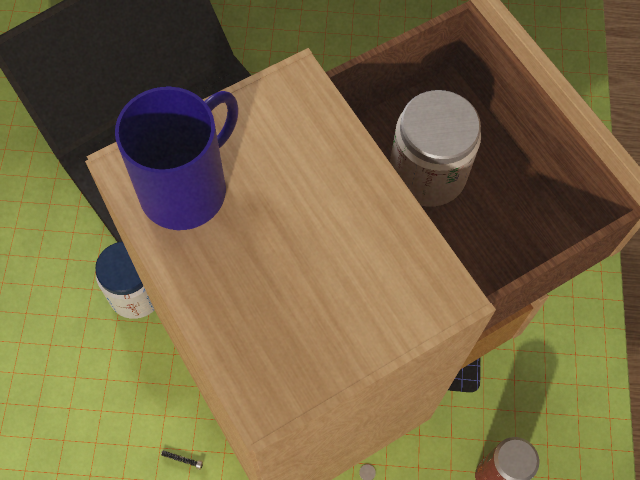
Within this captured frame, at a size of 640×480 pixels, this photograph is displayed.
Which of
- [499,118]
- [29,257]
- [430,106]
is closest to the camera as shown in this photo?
[430,106]

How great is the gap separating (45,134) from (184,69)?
0.759 feet

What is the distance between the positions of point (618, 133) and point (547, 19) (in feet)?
3.404

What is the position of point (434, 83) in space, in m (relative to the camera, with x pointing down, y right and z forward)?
(-0.183, 0.134, 1.040)

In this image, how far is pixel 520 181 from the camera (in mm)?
990

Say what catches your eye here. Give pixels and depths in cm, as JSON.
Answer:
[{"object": "bolt", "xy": [183, 459], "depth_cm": 114.8}]

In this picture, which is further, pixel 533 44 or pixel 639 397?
pixel 639 397

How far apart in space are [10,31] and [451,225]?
675mm

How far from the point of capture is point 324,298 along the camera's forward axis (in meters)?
0.781

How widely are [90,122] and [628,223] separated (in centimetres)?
80.5

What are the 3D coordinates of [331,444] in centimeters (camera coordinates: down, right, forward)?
(20.8, 1.2, 90.4)

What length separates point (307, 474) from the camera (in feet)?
3.246

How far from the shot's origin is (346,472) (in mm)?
1154

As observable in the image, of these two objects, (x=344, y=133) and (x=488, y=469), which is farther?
(x=488, y=469)

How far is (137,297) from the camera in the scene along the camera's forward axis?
1162 mm

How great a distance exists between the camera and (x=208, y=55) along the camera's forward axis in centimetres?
137.7

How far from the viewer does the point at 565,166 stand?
3.061ft

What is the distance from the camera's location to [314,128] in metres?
0.850
